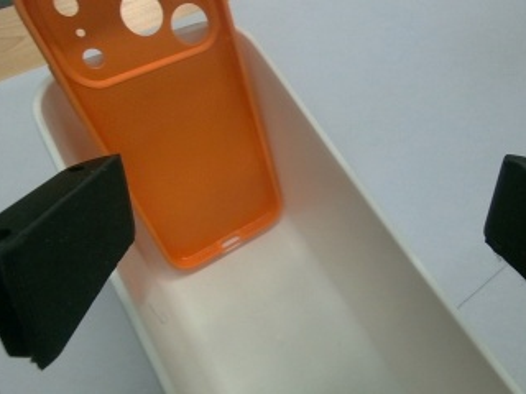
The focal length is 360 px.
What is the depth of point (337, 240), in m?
0.18
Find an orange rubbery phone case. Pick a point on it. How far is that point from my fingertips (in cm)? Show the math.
Where the fingertips would meet: pixel (301, 181), depth ≈ 10.8 cm
Orange rubbery phone case: pixel (153, 81), depth ≈ 15.5 cm
Ahead = object depth − fingertip depth = 15.5 − 10.8 = 4.7 cm
Right of the fingertips ≈ -6.3 cm
Down from the fingertips ≈ -4.6 cm
Total distance = √(ahead² + right² + down²) = √(4.7² + (-6.3)² + (-4.6)²) = 9.1 cm
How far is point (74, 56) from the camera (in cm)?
13.8
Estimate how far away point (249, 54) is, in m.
0.17
